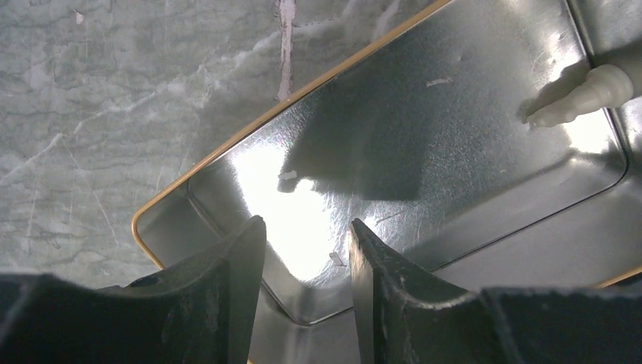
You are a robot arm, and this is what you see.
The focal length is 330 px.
How far is the spot at <271, 83> from me, looking through this camera?
Options: 0.08 metres | 0.15 metres
Answer: 0.15 metres
Tell me how far into the scene the spot at <110, 66> sits, measured from the camera.
Options: 0.08 metres | 0.16 metres | 0.04 metres
Answer: 0.16 metres
What's the depth of the spot at <129, 73> in this frame?
Options: 0.16 metres | 0.10 metres
Answer: 0.16 metres
Next: the spot at <285, 80> or the spot at <125, 218>, which is closer to the camera?
Options: the spot at <125, 218> | the spot at <285, 80>
Answer: the spot at <285, 80>
If I'm looking through this camera, how far away is the spot at <475, 195>?
Options: 0.16 metres | 0.33 metres
Answer: 0.16 metres
Say the depth of the spot at <431, 177>.
Options: 0.07 metres | 0.34 metres | 0.16 metres
Answer: 0.16 metres
